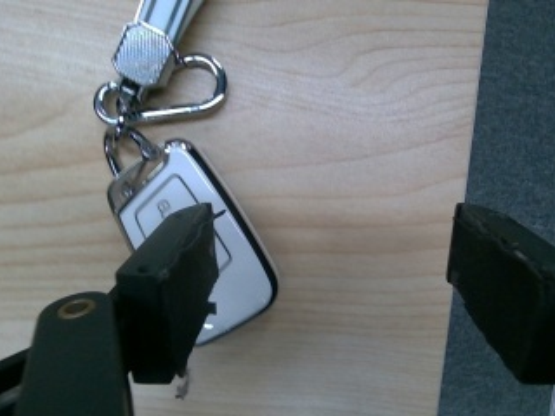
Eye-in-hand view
Question: What distance separates the silver clip at x=165, y=85 from the camera? Report lengths in mm.
Answer: 131 mm

Question: Say the depth of the key at x=243, y=278. Report lengths in mm.
Answer: 127 mm

Question: At what distance from the camera does the spot at x=215, y=378 appear? Report lengths in mm.
Answer: 145 mm

Question: How much distance separates the camera from the spot at x=547, y=222? Report lengths in mm.
Answer: 779 mm

Question: what is distance of the spot at x=278, y=266 to the camera
Report lengths in mm.
Answer: 143 mm

Question: Please tell me the depth of the spot at x=54, y=252 as seen from the camera. Report lengths in mm.
Answer: 140 mm

Question: If you stretched a string from the spot at x=215, y=378 straight to the key at x=243, y=278, how long would it be? Report lengths in mm.
Answer: 47 mm

Question: For this image, determine the depth of the spot at x=453, y=89. Report lengths in mm.
Answer: 139 mm

